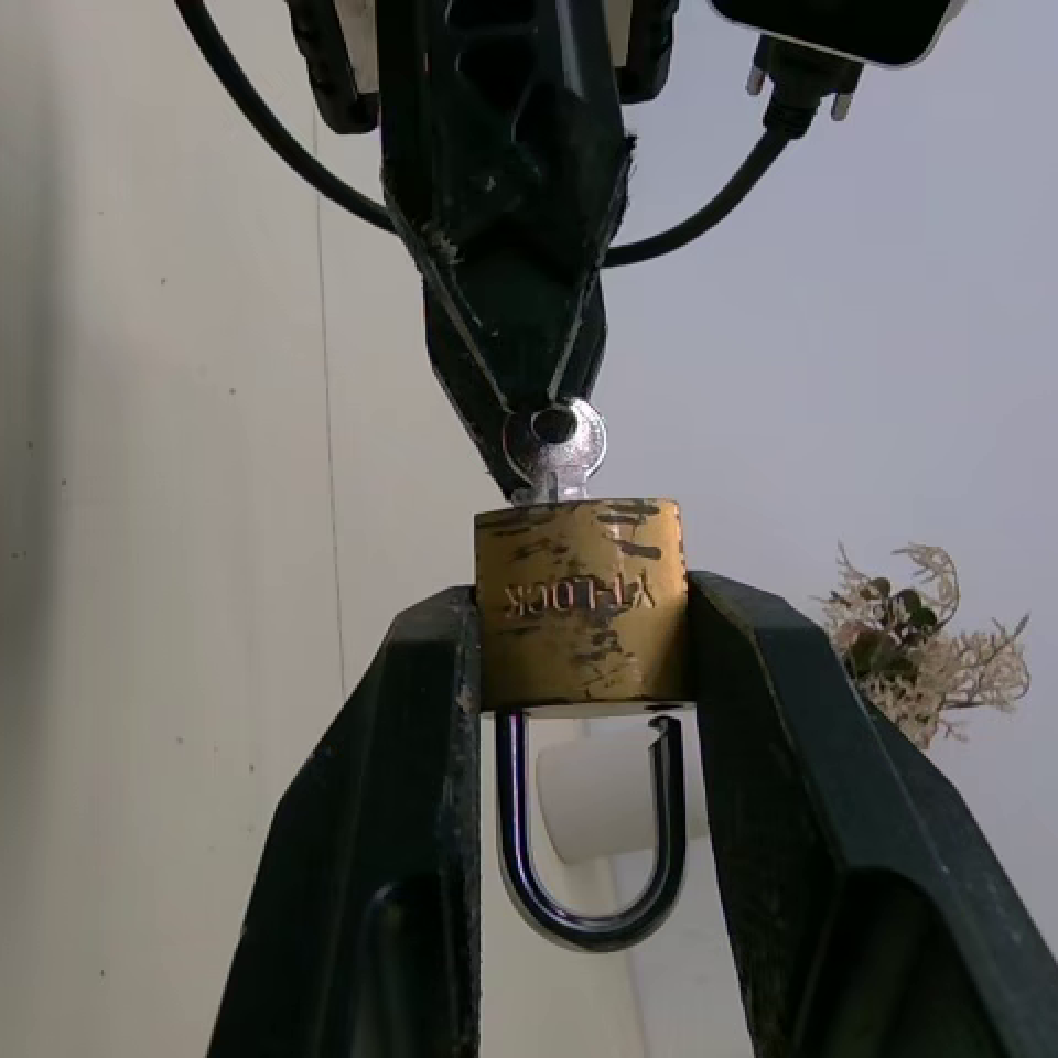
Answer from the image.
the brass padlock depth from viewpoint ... 9.3 cm
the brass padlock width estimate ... 2.3 cm
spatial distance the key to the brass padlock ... 2.2 cm
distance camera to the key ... 10.7 cm
